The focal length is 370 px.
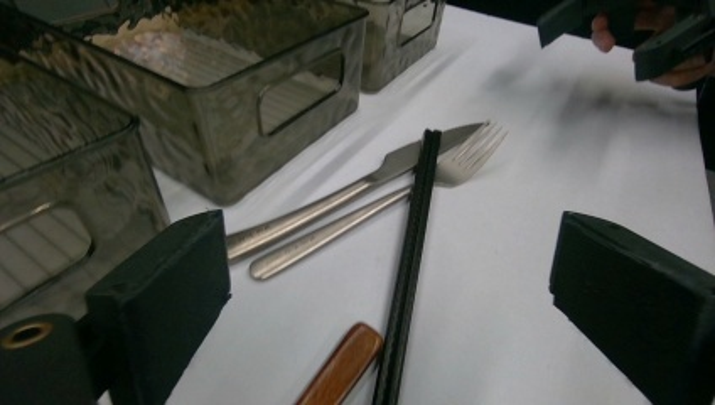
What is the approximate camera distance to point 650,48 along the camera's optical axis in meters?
0.223

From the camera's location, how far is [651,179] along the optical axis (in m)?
0.273

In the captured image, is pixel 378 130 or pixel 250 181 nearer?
pixel 250 181

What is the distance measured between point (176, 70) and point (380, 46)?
0.611 feet

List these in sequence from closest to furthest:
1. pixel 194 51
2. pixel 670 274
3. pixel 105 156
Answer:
pixel 670 274 < pixel 105 156 < pixel 194 51

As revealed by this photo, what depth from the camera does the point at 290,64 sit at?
205mm

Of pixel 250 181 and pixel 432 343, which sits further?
pixel 250 181

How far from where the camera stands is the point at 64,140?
0.678ft

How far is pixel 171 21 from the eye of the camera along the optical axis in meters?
0.385

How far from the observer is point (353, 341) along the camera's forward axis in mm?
160

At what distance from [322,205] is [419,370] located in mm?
105

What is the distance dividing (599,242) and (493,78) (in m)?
0.333

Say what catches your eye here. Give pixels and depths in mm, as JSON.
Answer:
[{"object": "brown wooden spoon", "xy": [341, 375], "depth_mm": 151}]

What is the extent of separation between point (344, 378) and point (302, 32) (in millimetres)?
264

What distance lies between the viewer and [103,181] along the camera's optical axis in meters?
0.140

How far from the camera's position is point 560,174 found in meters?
0.267

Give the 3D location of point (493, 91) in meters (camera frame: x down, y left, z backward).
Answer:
(-0.106, -0.129, -0.348)

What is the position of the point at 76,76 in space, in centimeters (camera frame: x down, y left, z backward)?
(-7.6, 16.9, -21.9)
